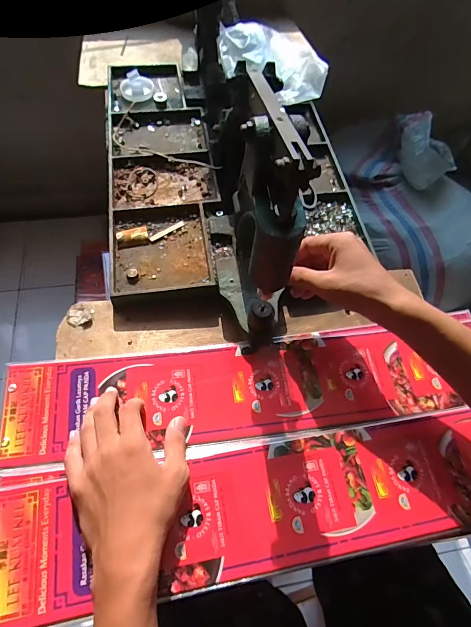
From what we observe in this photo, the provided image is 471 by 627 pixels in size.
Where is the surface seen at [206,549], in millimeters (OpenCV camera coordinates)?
(-27, 215, 349)

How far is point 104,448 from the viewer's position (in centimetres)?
35.0

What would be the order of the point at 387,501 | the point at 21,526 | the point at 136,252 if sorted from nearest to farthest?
the point at 21,526 → the point at 387,501 → the point at 136,252

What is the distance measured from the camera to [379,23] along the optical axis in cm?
111.9

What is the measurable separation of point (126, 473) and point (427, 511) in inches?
11.59

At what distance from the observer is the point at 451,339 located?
351 millimetres

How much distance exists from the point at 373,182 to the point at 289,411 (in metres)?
0.998

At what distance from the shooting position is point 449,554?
1013 millimetres

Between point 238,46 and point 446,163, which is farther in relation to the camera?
point 446,163

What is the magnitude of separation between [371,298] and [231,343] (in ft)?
0.583

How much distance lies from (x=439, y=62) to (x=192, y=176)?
1.103 meters

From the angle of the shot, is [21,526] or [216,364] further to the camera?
[216,364]

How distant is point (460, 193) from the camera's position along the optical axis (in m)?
1.251

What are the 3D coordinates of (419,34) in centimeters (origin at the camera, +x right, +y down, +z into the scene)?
(55.4, -84.1, 115.6)

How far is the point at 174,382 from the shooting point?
17.34 inches

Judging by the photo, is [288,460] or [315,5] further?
[315,5]

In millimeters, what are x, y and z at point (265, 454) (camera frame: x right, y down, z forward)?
(31, 143, 390)

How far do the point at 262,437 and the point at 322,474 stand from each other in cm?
7.1

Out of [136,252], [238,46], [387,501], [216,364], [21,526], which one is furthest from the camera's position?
[238,46]

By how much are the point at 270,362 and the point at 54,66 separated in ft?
4.245

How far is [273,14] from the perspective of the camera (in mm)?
1085

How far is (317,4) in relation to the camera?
1.078m

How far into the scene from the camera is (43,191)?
4.634 feet
